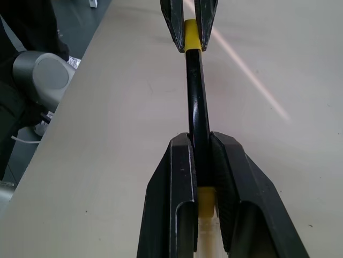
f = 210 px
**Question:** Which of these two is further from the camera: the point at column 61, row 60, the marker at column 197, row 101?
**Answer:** The point at column 61, row 60 is the more distant one.

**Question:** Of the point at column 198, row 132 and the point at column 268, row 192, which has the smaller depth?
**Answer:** The point at column 268, row 192 is closest.

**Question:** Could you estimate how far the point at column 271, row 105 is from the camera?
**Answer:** 0.245 m.

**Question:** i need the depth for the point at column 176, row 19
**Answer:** 0.117 m.

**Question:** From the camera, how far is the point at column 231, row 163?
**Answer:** The point at column 231, row 163 sits about 0.068 m away.

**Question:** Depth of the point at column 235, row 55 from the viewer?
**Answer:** About 0.273 m.

